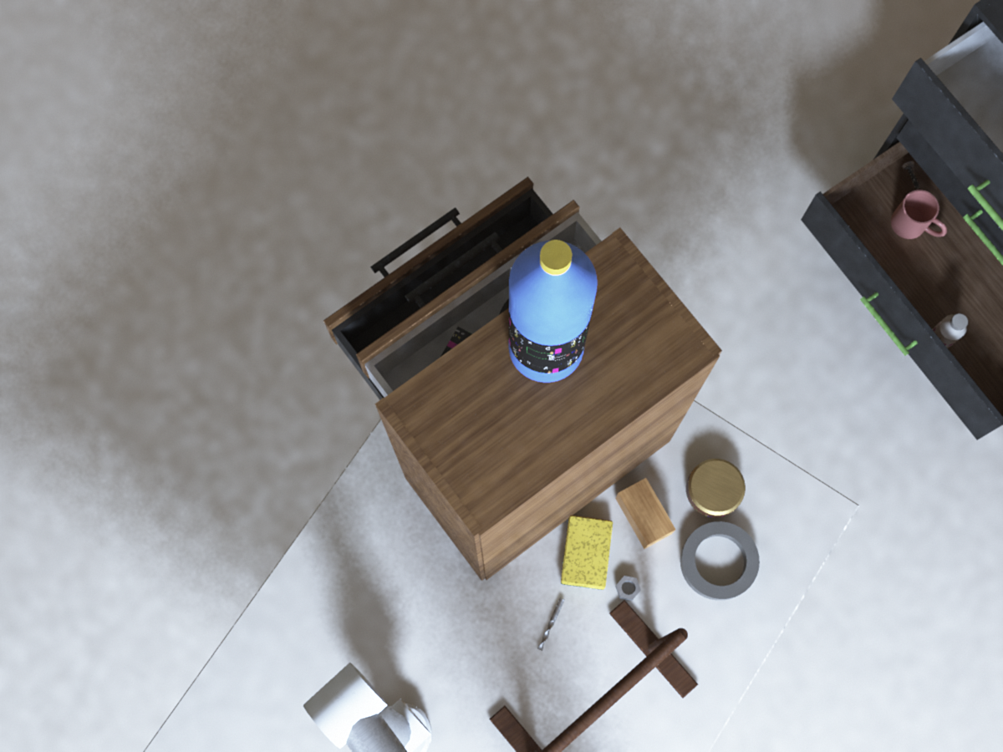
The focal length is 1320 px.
(1) For my lab report, what is the width of the roll of tape at (x=740, y=542) in m? Roughly is fine.
Solution: 0.1 metres
(2) What's the camera depth reading for the roll of tape at (x=740, y=542) in m? Roughly is fine.
Solution: 1.9 metres
(3) i wonder if the can is wider than 0.043 metres
Solution: yes
